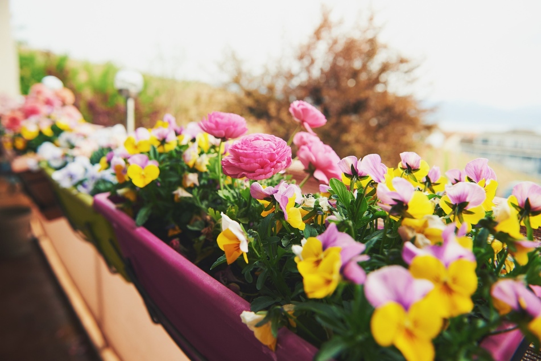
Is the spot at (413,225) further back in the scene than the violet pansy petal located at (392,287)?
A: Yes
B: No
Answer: A: Yes
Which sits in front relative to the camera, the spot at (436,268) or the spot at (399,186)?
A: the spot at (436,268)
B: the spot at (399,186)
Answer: A: the spot at (436,268)
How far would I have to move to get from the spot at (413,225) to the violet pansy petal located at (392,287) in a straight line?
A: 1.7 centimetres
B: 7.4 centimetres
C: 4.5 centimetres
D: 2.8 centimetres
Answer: B: 7.4 centimetres
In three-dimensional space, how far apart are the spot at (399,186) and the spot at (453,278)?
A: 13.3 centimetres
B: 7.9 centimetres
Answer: B: 7.9 centimetres
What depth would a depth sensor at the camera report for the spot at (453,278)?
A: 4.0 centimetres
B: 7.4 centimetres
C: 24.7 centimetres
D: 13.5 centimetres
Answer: C: 24.7 centimetres
